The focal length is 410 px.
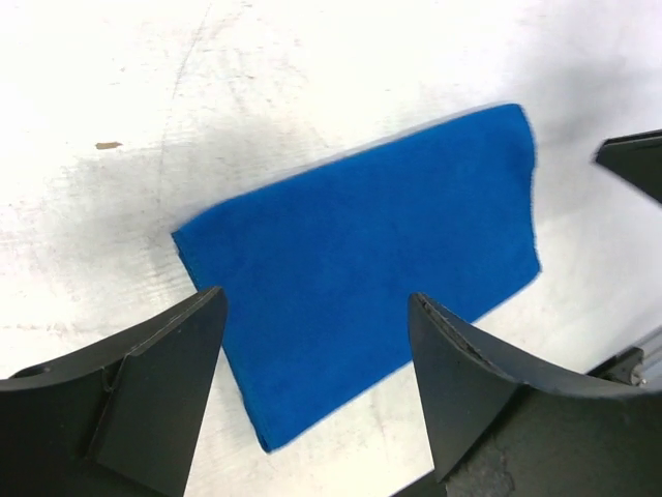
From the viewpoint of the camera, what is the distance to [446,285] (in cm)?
34.3

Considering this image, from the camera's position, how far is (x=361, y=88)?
10.99 inches

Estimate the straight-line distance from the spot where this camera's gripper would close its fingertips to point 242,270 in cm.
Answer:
12.2

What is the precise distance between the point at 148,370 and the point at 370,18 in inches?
10.56

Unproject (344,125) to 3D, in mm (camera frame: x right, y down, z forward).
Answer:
(11, -87, 279)

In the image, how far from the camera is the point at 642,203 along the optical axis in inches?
19.19

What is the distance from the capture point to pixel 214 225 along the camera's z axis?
0.246 m

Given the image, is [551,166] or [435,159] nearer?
[435,159]

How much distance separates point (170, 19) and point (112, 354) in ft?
0.662

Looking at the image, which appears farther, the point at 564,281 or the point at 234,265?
the point at 564,281

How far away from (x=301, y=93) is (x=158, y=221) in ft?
0.391

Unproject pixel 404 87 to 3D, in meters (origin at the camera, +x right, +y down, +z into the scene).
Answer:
(0.055, -0.121, 0.295)

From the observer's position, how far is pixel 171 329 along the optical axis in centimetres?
10.2

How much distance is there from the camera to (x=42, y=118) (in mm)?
200

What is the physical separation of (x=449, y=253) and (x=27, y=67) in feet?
0.978

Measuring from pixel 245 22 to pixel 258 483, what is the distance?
1.039ft

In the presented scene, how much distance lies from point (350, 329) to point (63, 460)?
249 mm

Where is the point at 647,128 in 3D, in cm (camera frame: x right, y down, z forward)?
(36.2, -14.1, 45.7)

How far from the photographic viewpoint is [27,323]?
0.214 m

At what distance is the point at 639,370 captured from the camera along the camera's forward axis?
0.554 meters

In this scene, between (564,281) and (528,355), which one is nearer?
(528,355)

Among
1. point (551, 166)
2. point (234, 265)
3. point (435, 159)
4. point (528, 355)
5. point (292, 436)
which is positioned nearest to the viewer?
point (528, 355)

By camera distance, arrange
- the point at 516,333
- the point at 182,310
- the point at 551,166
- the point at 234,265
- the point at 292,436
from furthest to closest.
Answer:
the point at 516,333, the point at 551,166, the point at 292,436, the point at 234,265, the point at 182,310

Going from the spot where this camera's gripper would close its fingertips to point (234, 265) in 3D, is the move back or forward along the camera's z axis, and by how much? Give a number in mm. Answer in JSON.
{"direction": "forward", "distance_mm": 107}

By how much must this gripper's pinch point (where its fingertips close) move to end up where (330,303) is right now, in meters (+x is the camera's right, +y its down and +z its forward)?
(0.006, 0.019, 0.144)

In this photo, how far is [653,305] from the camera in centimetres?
55.7

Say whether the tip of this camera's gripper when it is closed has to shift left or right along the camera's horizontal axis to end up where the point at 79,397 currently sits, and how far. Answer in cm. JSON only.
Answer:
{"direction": "left", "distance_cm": 3.6}
